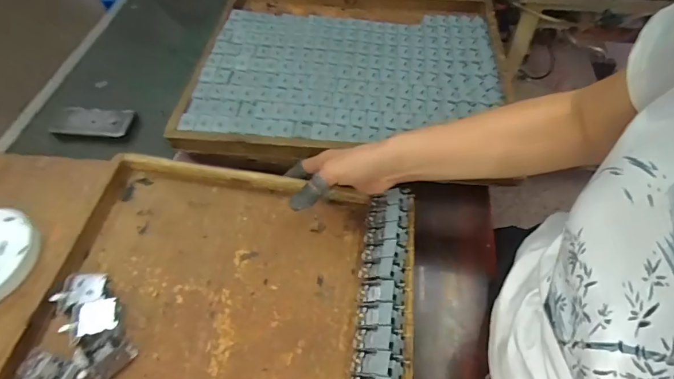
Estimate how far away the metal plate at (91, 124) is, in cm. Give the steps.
Edge pixels: (53, 119), (132, 124)
Real span ≈ 12.7 cm
Span in the image = √((132 − 53)² + (124 − 119)²) = 79 px
Focal length ≈ 400 px
Depth = focal length × real span ÷ span in the image = 400 × 12.7 ÷ 79 = 64.3 cm
